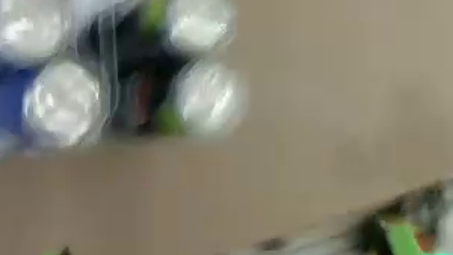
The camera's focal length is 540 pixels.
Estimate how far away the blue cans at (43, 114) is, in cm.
31.7
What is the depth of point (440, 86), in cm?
84.9
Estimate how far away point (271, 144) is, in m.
0.605
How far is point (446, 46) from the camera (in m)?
0.880
